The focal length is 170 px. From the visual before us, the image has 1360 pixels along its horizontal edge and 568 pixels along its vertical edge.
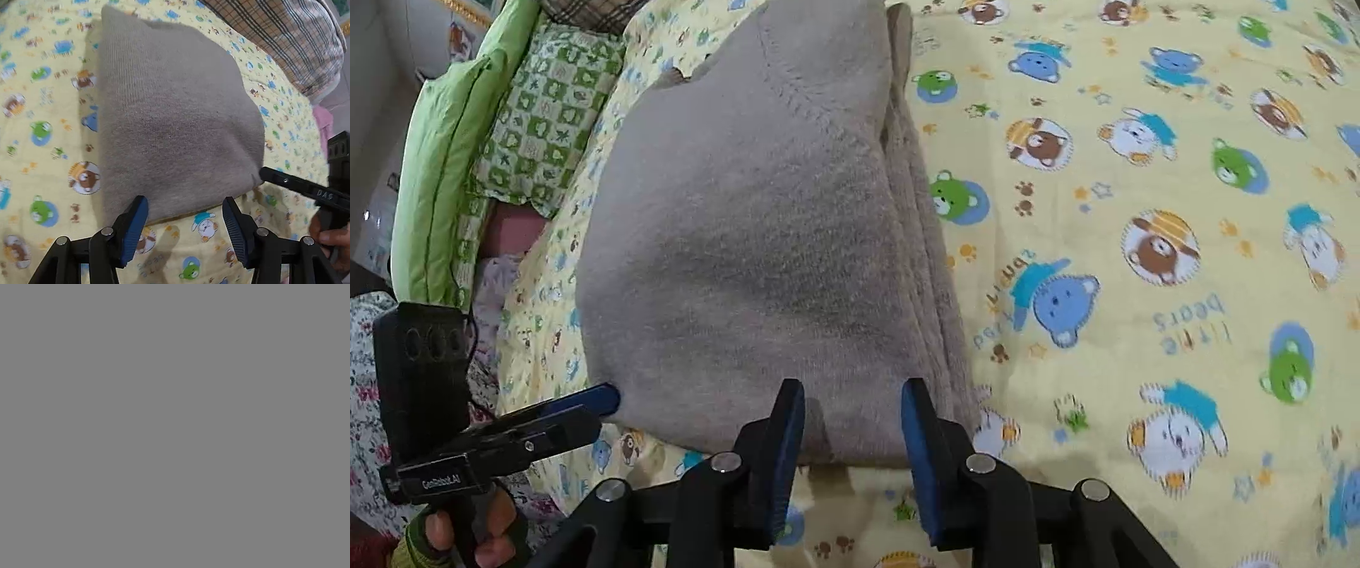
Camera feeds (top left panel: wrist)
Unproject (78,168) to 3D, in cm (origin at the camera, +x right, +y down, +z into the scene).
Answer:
(-8.8, 2.2, 13.0)

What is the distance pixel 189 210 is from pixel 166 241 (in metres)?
0.040

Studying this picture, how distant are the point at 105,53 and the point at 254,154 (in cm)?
21.5

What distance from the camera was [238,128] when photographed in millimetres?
180

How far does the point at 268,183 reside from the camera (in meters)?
0.256

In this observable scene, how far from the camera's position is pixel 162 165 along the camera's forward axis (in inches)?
4.79

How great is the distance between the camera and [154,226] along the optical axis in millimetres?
141

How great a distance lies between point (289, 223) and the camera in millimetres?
238

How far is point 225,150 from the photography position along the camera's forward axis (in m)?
0.166

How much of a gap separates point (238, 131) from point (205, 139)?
6.0 centimetres

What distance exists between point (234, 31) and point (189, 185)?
1.697 ft

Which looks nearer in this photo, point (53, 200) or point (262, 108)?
point (53, 200)

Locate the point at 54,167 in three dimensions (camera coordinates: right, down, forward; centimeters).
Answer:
(-10.9, 2.0, 11.8)

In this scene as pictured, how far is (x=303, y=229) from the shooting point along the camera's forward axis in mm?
250

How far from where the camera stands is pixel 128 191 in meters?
0.109

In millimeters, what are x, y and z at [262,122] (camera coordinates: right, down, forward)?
(131, -31, 223)

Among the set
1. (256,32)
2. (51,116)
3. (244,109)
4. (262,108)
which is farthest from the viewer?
(256,32)

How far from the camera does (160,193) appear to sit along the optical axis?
0.124 meters

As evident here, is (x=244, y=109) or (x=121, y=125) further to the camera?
(x=244, y=109)

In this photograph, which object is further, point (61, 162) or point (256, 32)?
point (256, 32)

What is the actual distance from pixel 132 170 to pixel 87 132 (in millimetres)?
75

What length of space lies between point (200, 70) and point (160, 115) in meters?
0.081

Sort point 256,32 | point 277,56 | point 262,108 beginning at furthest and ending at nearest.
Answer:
1. point 277,56
2. point 256,32
3. point 262,108
